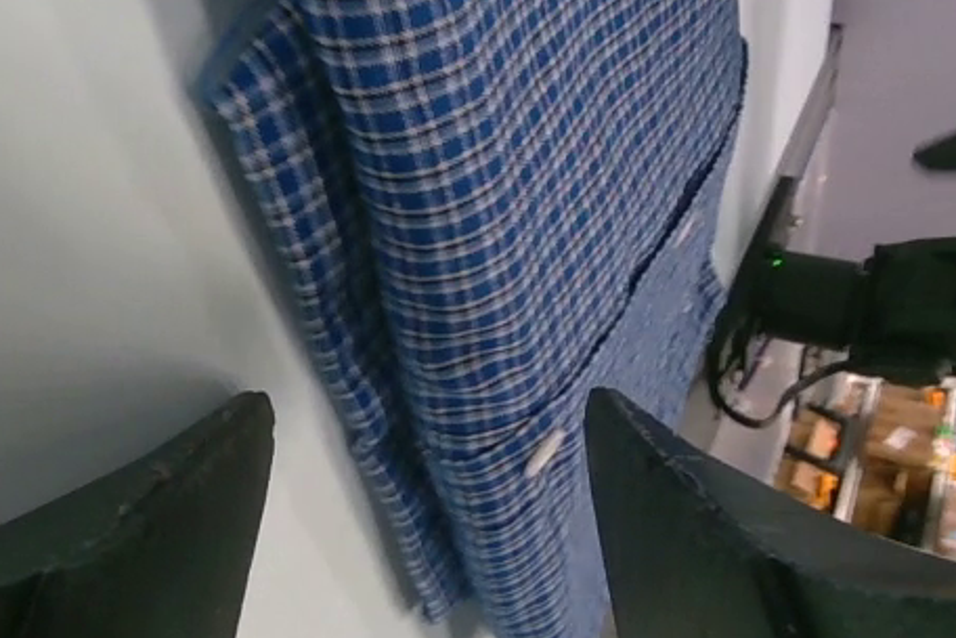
Distance from the fingertips to the shirt near (x=527, y=116): 5.4 cm.
